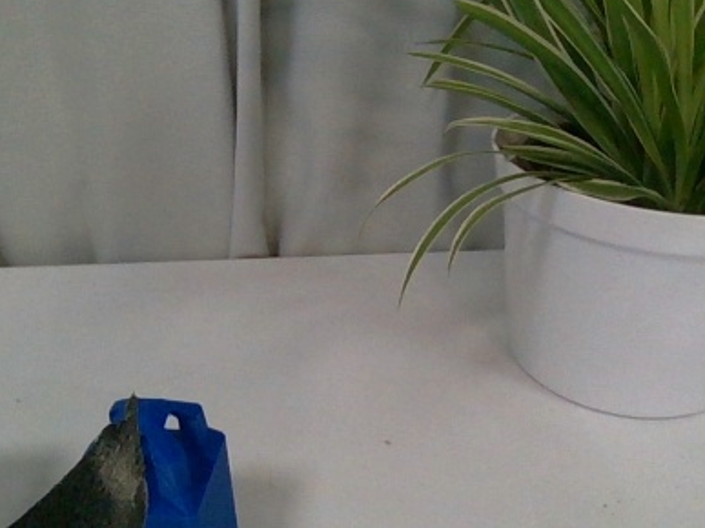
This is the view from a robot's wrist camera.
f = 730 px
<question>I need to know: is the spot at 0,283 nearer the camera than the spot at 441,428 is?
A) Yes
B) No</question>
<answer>B</answer>
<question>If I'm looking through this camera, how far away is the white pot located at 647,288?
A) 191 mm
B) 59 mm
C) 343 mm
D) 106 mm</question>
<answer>C</answer>
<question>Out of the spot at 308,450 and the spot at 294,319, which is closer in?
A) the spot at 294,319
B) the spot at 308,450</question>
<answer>B</answer>
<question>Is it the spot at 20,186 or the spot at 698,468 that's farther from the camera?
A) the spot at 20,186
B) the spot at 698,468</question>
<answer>A</answer>
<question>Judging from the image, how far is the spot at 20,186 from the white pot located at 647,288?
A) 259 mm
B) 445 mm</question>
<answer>B</answer>
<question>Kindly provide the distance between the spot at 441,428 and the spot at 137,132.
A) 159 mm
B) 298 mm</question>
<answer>B</answer>
